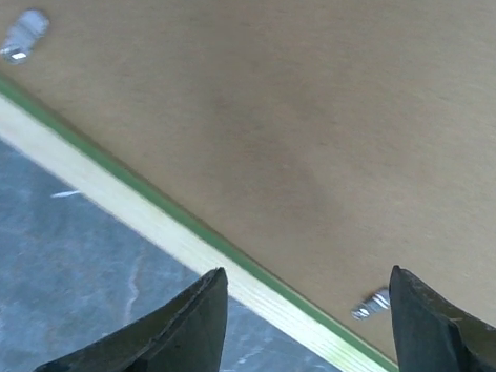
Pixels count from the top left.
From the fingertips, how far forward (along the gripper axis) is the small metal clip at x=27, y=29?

0.077 m

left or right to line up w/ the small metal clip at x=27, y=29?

left

